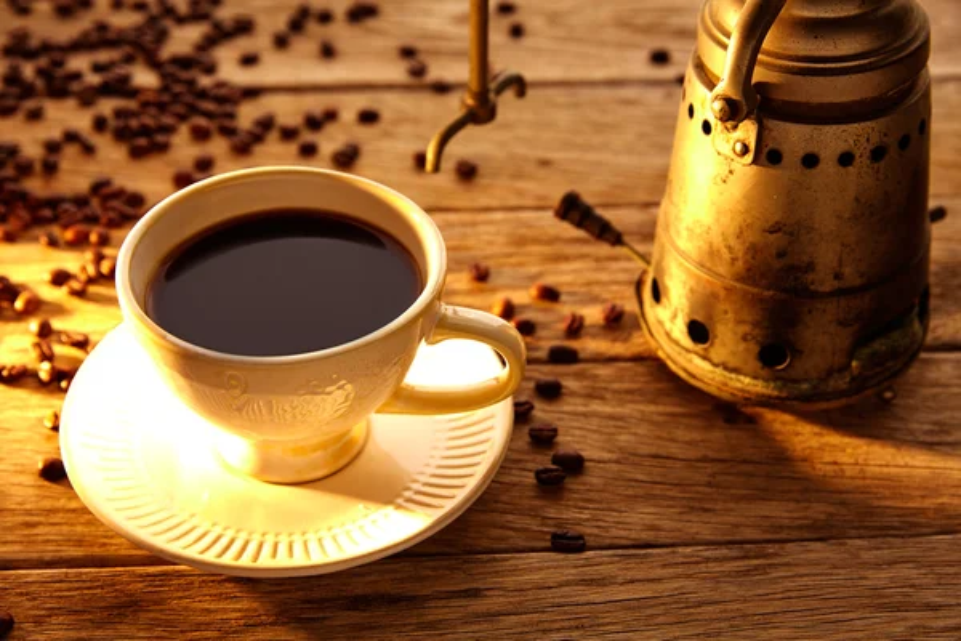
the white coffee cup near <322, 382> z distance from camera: 22.8 in.
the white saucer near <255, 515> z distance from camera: 24.0 in.
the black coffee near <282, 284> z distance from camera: 24.9 in.
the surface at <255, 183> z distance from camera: 25.2 in.
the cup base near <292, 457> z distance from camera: 24.3 in.
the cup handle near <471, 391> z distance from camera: 24.5 in.
